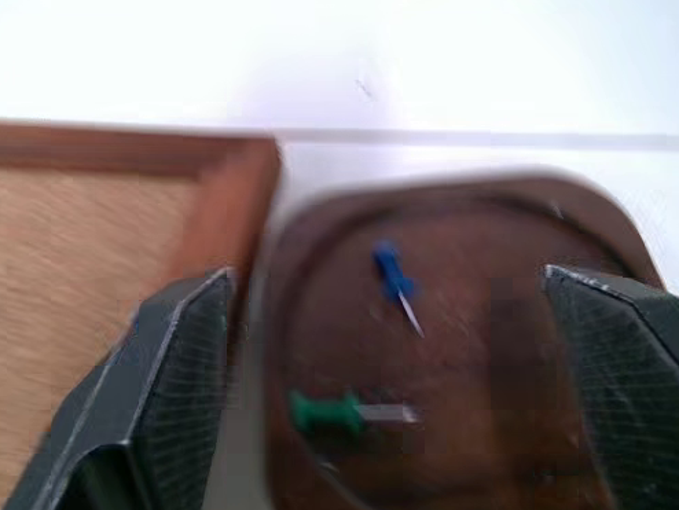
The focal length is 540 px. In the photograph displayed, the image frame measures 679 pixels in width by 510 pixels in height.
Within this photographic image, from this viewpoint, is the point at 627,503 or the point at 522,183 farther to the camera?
the point at 522,183

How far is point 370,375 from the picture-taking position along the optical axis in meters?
0.118

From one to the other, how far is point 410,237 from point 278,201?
0.040 metres

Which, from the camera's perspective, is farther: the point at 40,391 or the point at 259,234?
the point at 259,234

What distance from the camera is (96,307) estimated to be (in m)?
0.130

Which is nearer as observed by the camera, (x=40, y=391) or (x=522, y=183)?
(x=40, y=391)

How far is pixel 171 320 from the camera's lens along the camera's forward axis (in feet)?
0.239

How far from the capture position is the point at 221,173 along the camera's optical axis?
15.3 centimetres

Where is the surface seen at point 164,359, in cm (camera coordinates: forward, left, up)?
(6.7, 2.2, -1.3)

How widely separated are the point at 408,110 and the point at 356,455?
112mm

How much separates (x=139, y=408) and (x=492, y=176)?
0.125 m

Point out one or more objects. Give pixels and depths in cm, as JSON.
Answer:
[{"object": "tray", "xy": [507, 503], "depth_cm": 10.4}]

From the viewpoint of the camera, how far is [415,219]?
14.1cm

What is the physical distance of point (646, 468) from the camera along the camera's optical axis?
0.072m

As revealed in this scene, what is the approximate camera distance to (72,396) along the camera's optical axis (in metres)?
0.061

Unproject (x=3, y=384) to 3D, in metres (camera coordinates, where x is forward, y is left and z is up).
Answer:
(0.119, 0.077, -0.030)

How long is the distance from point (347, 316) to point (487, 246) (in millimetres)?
39

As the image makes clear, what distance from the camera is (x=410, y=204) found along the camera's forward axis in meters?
0.144
